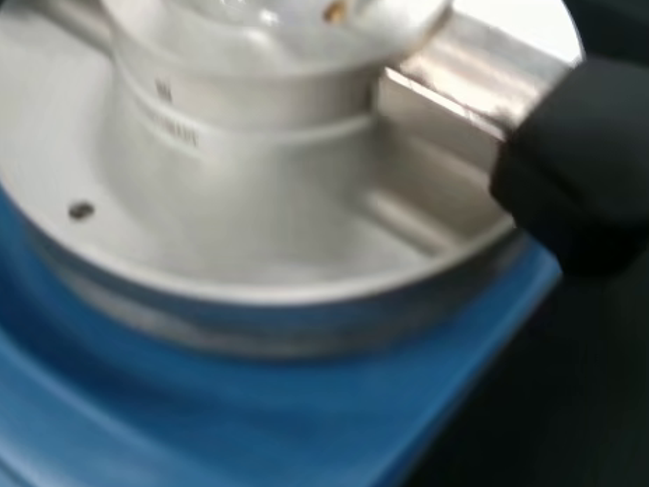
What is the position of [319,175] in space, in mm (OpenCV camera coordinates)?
(-1, -14, 180)

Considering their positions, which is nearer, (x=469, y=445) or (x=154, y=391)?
(x=154, y=391)

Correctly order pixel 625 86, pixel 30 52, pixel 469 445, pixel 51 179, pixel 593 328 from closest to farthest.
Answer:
pixel 625 86 → pixel 51 179 → pixel 30 52 → pixel 469 445 → pixel 593 328

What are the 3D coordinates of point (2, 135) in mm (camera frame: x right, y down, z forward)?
(-71, -24, 186)

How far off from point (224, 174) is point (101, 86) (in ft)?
0.13

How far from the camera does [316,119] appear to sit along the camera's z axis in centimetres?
17.3

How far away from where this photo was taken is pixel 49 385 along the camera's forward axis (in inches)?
7.32

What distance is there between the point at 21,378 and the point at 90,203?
0.141 ft

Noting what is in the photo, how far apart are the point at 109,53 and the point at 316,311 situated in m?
0.08

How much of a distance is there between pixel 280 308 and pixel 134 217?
3.6cm

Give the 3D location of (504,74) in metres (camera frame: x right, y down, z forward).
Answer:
(0.035, -0.033, 0.167)

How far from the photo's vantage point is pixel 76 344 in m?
0.19

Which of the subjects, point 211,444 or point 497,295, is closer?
point 211,444

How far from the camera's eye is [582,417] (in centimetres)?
24.7

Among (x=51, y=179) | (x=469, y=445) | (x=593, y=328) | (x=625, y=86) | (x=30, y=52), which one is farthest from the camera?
(x=593, y=328)

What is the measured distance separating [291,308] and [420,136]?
0.04 m

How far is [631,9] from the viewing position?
350mm

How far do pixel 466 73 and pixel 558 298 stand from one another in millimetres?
122

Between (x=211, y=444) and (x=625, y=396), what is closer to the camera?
(x=211, y=444)

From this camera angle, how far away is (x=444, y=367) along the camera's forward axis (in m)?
0.19

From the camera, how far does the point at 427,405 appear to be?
18.8 centimetres

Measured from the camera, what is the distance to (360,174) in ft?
0.59

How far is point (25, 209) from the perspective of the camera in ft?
0.58
